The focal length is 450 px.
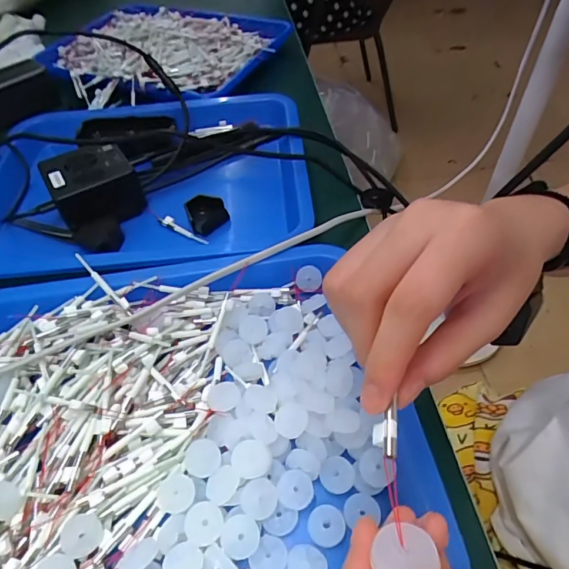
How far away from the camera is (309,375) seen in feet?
0.961

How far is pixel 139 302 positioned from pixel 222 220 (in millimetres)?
126

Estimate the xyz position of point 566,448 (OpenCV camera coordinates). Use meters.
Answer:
(0.238, 0.139, 0.377)

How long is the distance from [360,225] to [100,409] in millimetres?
265

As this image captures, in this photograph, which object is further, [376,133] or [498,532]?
[376,133]

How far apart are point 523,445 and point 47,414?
1.307 ft

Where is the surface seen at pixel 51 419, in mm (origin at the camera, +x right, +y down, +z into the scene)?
(-152, 88, 287)

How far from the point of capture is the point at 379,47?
2.226m

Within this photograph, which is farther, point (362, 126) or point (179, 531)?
point (362, 126)

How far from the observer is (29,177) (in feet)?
1.620

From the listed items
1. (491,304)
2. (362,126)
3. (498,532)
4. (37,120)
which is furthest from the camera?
(362,126)

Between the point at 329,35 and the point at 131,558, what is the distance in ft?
5.689

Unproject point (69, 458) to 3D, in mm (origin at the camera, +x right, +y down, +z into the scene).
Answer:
(-129, 105, 265)

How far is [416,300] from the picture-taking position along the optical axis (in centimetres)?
16.4

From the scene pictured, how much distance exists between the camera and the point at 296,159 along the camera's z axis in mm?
420

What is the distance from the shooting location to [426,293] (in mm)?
164

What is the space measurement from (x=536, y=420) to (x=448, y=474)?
22.0cm

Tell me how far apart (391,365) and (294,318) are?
0.575 feet

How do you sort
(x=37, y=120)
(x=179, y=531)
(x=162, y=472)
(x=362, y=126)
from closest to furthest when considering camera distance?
(x=179, y=531) → (x=162, y=472) → (x=37, y=120) → (x=362, y=126)

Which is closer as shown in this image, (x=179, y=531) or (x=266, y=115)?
(x=179, y=531)

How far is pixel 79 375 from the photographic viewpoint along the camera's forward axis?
0.303 meters

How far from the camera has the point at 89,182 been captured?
15.87 inches

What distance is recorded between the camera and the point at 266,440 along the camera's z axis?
263 millimetres
